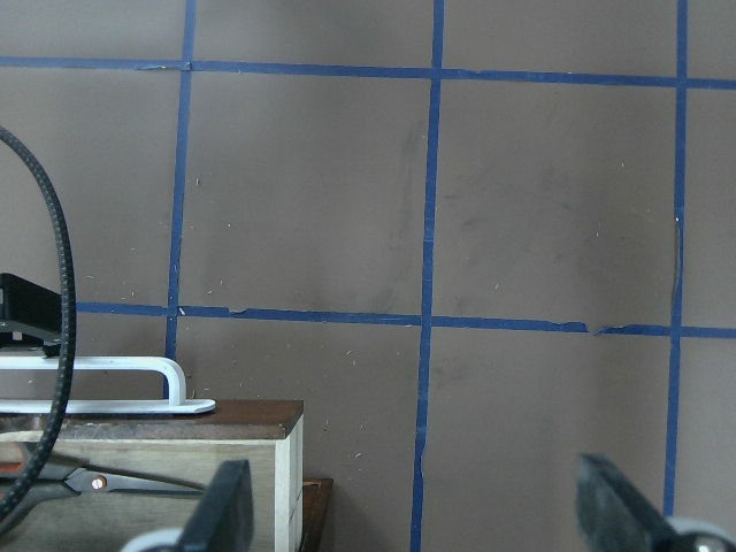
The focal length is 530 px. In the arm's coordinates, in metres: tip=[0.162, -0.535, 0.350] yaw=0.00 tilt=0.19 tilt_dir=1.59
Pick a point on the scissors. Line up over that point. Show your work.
Scissors: at (64, 477)
Spot straight below the gripper: (388, 368)
Gap right in the picture ≈ -0.227 m
Gap up in the picture ≈ -0.059 m
Picture right, in the arm's axes = (cos(yaw), sin(yaw)) = (cos(0.00), sin(0.00)) = (1.000, 0.000)
Picture up, in the arm's axes = (-sin(yaw), cos(yaw)) = (0.000, 1.000)
Move = gap right × picture right + gap up × picture up = -0.227 × (1.000, 0.000) + (-0.059) × (0.000, 1.000) = (-0.227, -0.059) m
Goal = tip + move = (0.162, -0.535) + (-0.227, -0.059) = (-0.065, -0.594) m
Distance to move = √((-0.227)² + (-0.059)²) = 0.235 m
Lined up already (within 0.02 m)? 0.235 ≥ 0.02, so no
